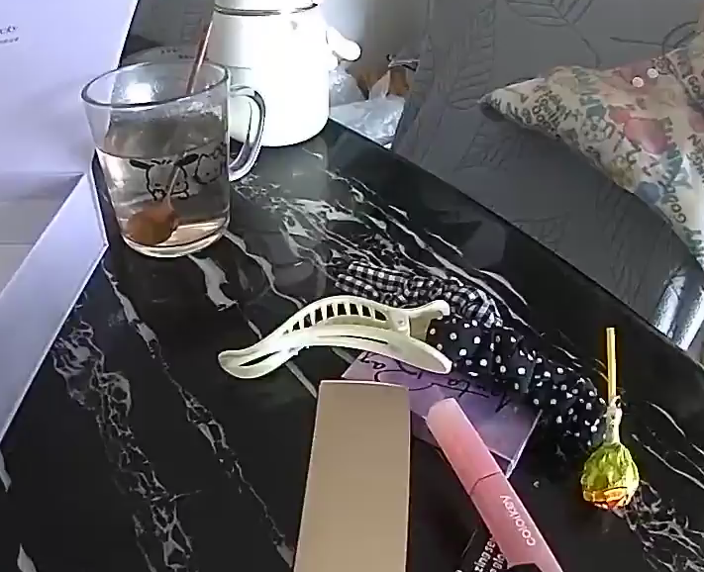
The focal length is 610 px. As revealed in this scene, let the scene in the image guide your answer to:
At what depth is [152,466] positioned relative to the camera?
0.249 meters

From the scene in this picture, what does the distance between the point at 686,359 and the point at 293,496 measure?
0.253 metres

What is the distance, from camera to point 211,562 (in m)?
0.215

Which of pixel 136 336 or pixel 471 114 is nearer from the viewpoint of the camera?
pixel 136 336

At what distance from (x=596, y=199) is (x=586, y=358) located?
10.15 inches

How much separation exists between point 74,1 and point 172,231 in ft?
0.697

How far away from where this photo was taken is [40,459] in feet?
0.806

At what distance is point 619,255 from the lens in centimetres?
51.6

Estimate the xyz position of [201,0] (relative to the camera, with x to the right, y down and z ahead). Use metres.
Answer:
(-0.185, -0.399, 0.754)

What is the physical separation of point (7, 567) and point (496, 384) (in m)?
0.230

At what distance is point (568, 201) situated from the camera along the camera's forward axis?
0.551 meters

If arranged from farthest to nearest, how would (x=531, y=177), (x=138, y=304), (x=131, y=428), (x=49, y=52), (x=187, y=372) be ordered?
(x=531, y=177)
(x=49, y=52)
(x=138, y=304)
(x=187, y=372)
(x=131, y=428)

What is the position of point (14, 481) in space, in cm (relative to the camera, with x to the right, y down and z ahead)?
(-15.2, 8.6, 23.5)

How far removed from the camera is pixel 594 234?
1.745 feet

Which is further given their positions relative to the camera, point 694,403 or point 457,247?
point 457,247

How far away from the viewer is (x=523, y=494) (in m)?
0.253

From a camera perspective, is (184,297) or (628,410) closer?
(628,410)

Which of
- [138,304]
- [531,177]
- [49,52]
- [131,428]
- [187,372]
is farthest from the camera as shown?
[531,177]

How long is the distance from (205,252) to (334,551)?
0.242 metres

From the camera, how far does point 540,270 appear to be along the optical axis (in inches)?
15.25

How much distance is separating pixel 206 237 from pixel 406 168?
7.30 inches

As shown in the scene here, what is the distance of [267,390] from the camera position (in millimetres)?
290

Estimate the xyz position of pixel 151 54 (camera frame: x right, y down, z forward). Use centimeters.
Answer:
(-19.8, -25.1, 58.7)
